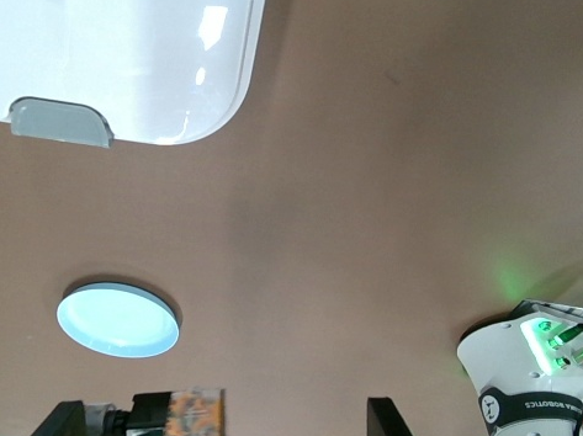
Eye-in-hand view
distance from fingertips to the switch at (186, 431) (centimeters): 4
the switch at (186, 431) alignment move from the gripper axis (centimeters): left by 2, down by 2
